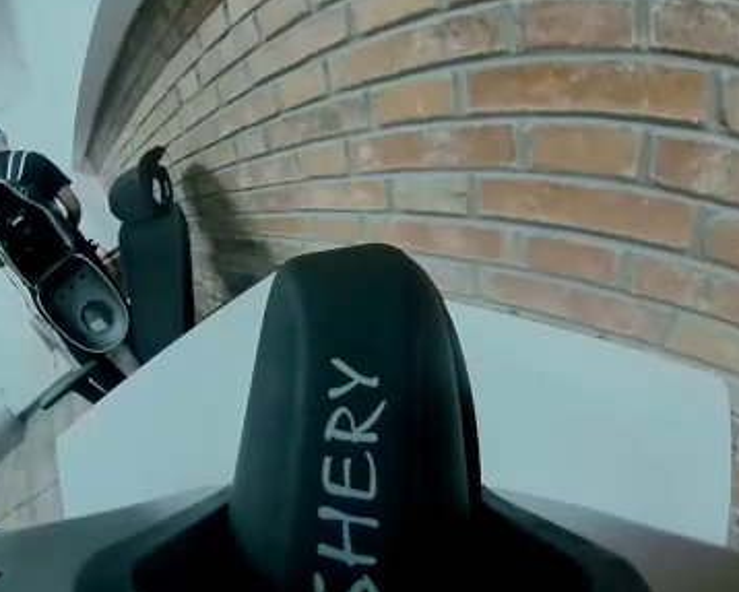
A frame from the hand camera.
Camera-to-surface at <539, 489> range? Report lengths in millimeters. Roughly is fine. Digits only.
219

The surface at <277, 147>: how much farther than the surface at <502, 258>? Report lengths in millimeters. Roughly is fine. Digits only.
151

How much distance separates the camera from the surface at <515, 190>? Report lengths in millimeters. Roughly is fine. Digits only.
331

